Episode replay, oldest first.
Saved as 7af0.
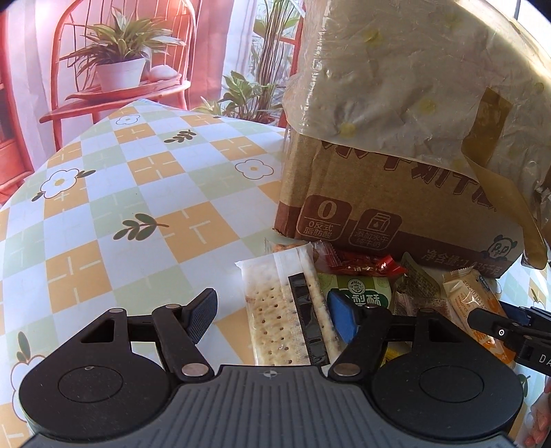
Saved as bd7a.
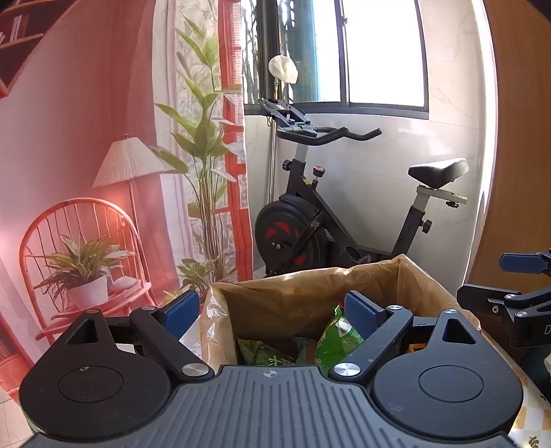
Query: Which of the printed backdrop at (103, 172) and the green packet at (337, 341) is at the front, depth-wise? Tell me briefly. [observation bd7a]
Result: Should be the green packet.
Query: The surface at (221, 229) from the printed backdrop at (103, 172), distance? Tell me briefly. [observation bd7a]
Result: Just about 510 mm.
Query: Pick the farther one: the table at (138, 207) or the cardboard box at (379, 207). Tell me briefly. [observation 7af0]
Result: the table
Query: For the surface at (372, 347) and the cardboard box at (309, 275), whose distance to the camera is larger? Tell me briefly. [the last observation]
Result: The cardboard box at (309, 275), by depth.
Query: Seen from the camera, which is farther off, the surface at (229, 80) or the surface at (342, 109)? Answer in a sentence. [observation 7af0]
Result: I think the surface at (229, 80).
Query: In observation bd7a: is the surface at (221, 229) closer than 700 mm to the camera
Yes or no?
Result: No
